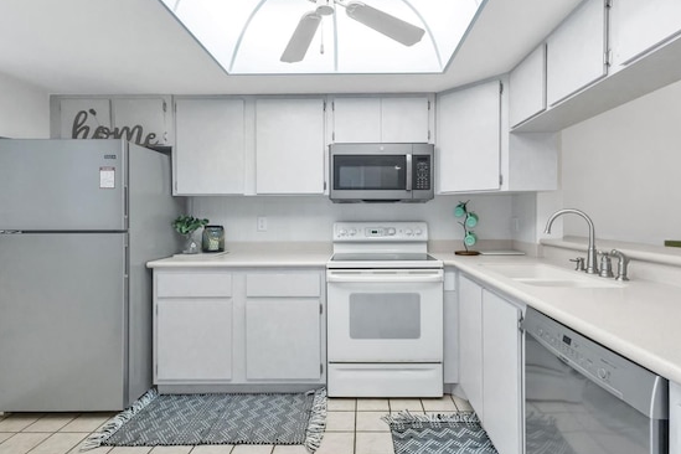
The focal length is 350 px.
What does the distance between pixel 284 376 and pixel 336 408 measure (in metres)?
0.41

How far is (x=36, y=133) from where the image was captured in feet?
8.49

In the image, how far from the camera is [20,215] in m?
2.15

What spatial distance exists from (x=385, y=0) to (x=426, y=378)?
2.33m

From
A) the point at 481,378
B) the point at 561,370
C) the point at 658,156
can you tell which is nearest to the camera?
the point at 561,370

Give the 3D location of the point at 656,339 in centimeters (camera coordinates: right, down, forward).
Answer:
(76, 27, 81)

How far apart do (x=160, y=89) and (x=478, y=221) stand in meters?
2.63

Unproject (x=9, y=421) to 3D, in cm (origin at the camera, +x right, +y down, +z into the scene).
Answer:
(-196, 115, 220)

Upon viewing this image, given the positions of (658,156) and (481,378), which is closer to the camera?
(481,378)

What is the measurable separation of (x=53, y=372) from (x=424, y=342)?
7.45 feet

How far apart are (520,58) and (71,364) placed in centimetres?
324

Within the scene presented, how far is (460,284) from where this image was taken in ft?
7.33

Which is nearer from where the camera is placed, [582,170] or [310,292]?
[310,292]

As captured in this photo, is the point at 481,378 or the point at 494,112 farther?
the point at 494,112

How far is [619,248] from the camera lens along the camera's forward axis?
1.66 meters

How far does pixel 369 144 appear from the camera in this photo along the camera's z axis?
2.54m

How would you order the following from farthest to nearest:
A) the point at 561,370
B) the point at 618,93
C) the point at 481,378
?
the point at 481,378, the point at 618,93, the point at 561,370

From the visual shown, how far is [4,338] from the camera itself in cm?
220

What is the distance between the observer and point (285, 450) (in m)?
1.84

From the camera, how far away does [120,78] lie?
7.85 ft

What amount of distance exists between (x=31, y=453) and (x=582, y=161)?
417 centimetres

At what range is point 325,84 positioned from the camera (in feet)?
7.96

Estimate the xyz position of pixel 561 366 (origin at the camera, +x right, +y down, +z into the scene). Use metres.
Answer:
(0.70, 0.44, 1.08)
